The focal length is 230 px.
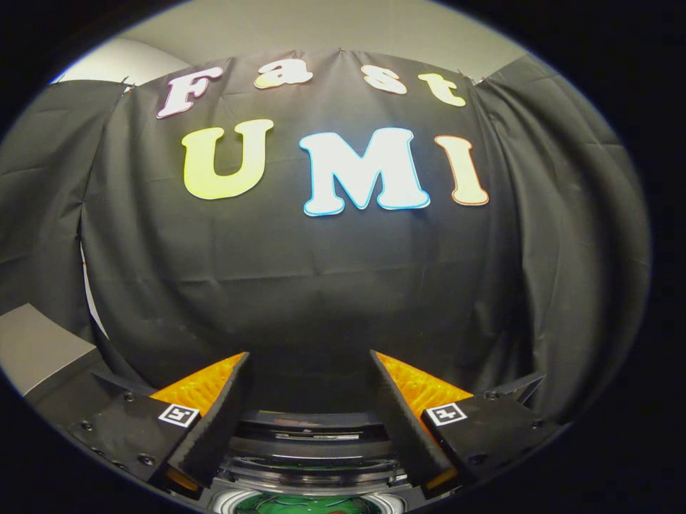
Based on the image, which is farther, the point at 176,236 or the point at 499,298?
the point at 499,298

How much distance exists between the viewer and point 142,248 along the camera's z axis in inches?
23.01

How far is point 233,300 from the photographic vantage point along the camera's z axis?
63.9cm

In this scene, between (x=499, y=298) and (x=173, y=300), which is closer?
(x=173, y=300)

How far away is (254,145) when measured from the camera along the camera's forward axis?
0.637 meters

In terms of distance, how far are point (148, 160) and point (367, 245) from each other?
85.5 centimetres

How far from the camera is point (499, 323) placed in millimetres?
692

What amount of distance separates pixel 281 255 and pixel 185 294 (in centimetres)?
36.0

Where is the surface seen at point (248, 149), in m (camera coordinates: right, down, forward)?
(-0.292, -0.405, 0.636)

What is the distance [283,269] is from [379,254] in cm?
27.4

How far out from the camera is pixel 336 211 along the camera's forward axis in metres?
0.644

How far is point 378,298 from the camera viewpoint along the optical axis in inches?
25.90

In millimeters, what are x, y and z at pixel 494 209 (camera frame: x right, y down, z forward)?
(536, -195, 682)

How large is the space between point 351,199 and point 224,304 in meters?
0.525

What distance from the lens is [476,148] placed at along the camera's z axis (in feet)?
2.196

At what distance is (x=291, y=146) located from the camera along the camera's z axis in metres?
0.642
